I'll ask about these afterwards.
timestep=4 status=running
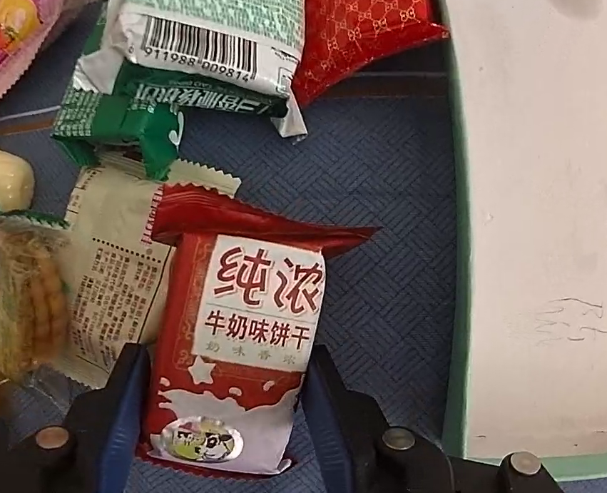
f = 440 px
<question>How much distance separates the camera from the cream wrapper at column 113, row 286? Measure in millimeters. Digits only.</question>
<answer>125</answer>
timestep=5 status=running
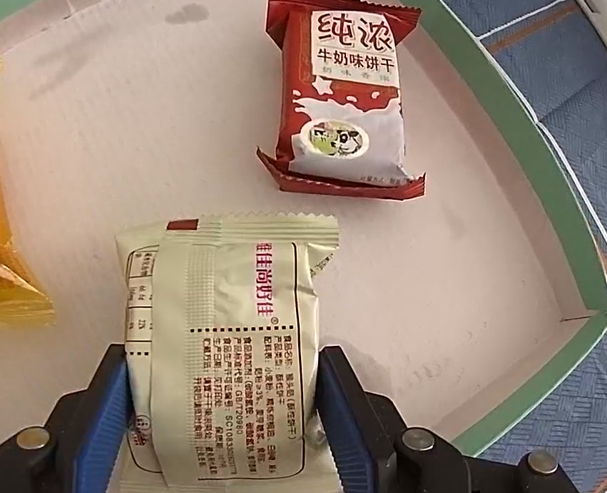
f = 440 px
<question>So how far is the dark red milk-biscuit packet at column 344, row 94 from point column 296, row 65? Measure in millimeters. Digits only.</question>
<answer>18</answer>
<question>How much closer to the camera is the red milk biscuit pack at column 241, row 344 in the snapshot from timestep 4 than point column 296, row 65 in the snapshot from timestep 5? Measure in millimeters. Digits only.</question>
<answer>32</answer>
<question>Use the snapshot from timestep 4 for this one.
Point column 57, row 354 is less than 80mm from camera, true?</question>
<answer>no</answer>
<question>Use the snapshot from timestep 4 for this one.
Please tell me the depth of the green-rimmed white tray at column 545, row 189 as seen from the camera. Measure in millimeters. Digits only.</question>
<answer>128</answer>
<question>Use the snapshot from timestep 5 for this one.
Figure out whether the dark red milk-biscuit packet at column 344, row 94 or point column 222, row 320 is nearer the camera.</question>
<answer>point column 222, row 320</answer>
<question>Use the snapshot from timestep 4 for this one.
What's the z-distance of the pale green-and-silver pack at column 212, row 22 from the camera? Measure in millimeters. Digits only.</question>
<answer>110</answer>
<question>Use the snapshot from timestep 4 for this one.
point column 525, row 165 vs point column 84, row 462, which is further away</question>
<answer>point column 525, row 165</answer>
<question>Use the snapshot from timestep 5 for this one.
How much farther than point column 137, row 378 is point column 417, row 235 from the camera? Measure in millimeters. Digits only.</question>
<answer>55</answer>
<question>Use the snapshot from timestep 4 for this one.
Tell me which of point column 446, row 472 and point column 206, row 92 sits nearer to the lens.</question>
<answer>point column 446, row 472</answer>
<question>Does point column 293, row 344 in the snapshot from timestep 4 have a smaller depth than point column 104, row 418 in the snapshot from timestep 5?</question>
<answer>no</answer>
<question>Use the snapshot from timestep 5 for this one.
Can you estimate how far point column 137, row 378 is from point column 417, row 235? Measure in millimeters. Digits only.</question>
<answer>106</answer>
